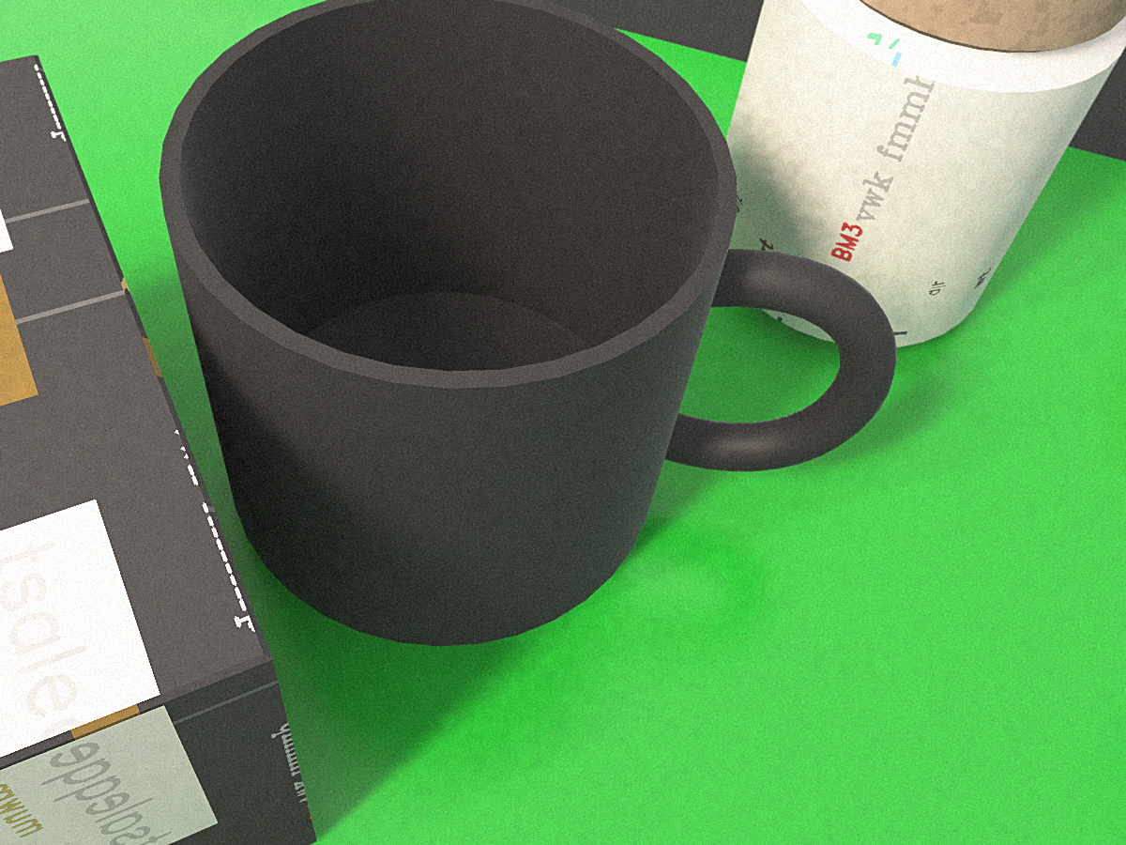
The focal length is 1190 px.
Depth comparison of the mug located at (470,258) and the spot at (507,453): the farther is the mug located at (470,258).
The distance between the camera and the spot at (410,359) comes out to 26.8 centimetres.
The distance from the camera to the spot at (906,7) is 21.4 centimetres.
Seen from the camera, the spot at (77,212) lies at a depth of 18.3 centimetres.
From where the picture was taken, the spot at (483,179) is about 25.1 centimetres away.
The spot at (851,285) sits 20.0 centimetres from the camera.
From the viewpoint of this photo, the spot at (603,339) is 26.8 centimetres away.
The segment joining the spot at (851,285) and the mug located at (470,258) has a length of 10.1 centimetres.
